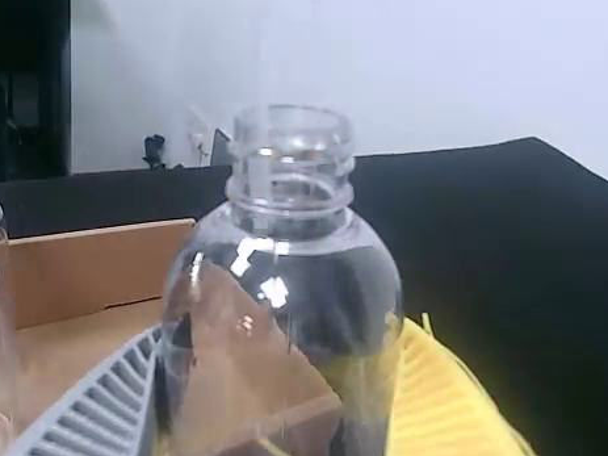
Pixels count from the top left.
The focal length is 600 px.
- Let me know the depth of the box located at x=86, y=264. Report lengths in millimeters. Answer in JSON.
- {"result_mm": 362}
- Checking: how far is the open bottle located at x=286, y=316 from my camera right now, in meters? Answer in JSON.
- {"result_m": 0.094}
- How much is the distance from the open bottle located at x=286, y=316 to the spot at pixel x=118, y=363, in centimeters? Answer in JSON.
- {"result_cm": 3.6}
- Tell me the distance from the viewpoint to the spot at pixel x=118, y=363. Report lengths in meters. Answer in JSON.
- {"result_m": 0.109}
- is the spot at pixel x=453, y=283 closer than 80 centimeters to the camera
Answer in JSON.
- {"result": true}
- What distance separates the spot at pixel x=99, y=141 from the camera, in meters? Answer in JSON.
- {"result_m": 1.747}
